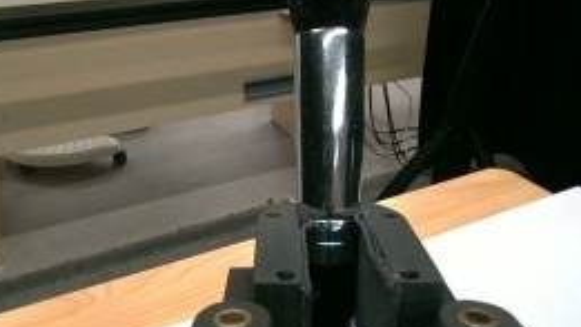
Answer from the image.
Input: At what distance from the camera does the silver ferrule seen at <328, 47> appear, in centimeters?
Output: ~8 cm
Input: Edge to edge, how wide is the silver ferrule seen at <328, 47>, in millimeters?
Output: ~11 mm
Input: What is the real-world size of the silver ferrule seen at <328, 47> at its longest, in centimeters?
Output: ~3 cm
